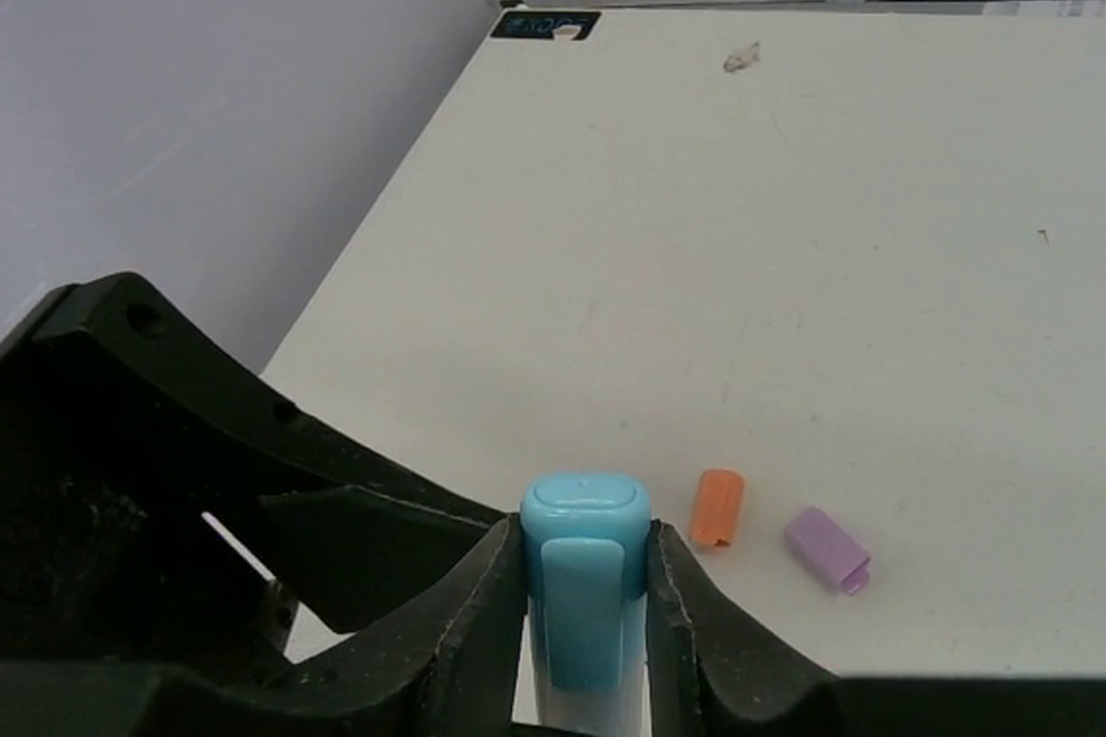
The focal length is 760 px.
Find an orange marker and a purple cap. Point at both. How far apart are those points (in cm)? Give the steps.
Orange marker: pixel (720, 494), depth ~ 40.5 cm
Purple cap: pixel (818, 542), depth ~ 37.4 cm
Difference across the image ~ 5.0 cm
Depth difference = 40.5 - 37.4 = 3.1 cm
Straight-line distance = sqrt(difference across the image**2 + depth difference**2) = sqrt(5.0**2 + 3.1**2) = 5.9 cm
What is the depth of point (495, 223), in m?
0.58
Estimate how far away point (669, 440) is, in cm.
44.6
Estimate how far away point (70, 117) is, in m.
0.49
